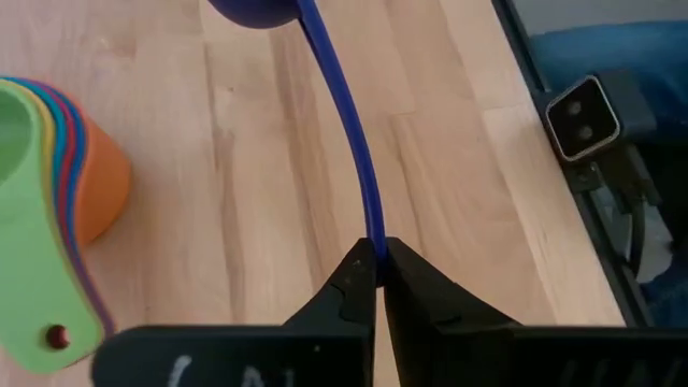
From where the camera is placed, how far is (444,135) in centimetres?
24.4

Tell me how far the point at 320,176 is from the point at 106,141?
12.2 centimetres

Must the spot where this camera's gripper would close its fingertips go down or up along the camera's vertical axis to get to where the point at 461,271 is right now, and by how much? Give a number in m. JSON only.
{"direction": "down", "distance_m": 0.027}

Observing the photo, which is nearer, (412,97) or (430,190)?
(430,190)

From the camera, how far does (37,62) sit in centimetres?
23.5

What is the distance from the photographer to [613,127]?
0.658 feet

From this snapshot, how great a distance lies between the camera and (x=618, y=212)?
22.0 cm

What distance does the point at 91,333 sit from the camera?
0.475 ft

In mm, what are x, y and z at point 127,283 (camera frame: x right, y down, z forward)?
(-125, 49, 197)

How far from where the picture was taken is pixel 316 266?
0.686 feet

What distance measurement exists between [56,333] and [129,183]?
0.097 meters

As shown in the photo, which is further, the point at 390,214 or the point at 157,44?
the point at 157,44

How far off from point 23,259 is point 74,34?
184 mm

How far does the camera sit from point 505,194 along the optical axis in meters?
0.235

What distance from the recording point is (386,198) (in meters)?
0.226

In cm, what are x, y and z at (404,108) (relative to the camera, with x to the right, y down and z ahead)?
(4.1, -6.4, 24.8)

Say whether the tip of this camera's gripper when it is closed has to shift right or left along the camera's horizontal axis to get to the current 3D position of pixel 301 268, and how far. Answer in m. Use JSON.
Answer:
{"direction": "left", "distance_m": 0.037}

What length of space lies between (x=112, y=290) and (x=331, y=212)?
0.436ft

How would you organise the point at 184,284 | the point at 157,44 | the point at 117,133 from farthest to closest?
1. the point at 157,44
2. the point at 117,133
3. the point at 184,284

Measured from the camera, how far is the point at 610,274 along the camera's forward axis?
224 millimetres

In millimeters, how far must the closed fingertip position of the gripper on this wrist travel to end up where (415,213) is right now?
121

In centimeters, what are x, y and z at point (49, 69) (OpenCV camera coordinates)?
(-20.2, -8.7, 23.4)

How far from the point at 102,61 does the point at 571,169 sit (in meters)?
0.332

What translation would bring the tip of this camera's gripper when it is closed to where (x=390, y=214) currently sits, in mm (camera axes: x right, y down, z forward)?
(18, -8, 114)

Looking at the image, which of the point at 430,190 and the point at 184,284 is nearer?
the point at 184,284

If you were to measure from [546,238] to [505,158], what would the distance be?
0.060 metres

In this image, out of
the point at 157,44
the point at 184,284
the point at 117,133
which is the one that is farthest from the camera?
the point at 157,44
